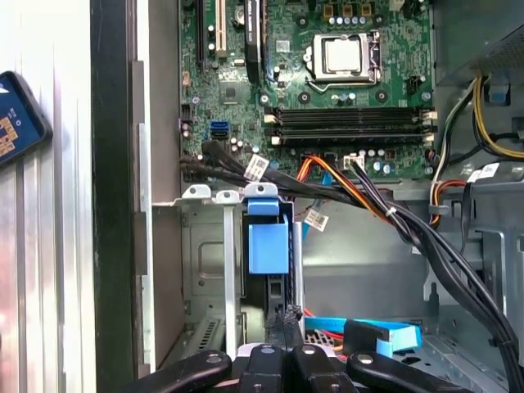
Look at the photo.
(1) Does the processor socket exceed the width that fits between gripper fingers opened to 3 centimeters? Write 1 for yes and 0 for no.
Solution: 1
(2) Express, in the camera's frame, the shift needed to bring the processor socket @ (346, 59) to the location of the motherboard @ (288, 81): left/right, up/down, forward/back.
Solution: Left 6 centimeters / down 2 centimeters / forward 0 centimeters.
